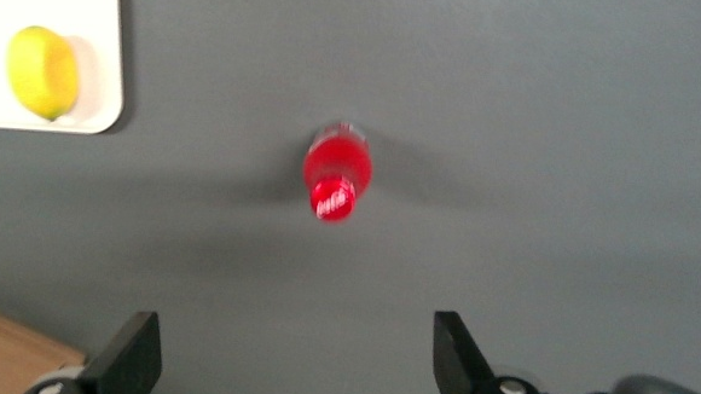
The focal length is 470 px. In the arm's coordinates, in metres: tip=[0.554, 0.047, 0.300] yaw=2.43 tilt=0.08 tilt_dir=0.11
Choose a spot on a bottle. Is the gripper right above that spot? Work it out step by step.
Bottle: at (337, 160)
Going straight down, the gripper lands at: (316, 212)
Error right in the picture ≈ 0.011 m
Error up in the picture ≈ 0.021 m
Picture right, in the arm's axes = (cos(yaw), sin(yaw)) = (cos(2.43), sin(2.43)) = (-0.757, 0.653)
Picture up, in the arm's axes = (-sin(yaw), cos(yaw)) = (-0.653, -0.757)
Move = error right × picture right + error up × picture up = 0.011 × (-0.757, 0.653) + 0.021 × (-0.653, -0.757) = (-0.022, -0.009) m
Target = tip + move = (0.554, 0.047) + (-0.022, -0.009) = (0.532, 0.038) m
Distance to move = √((-0.022)² + (-0.009)²) = 0.024 m
Lined up (within 0.02 m)? 0.024 ≥ 0.02, so no
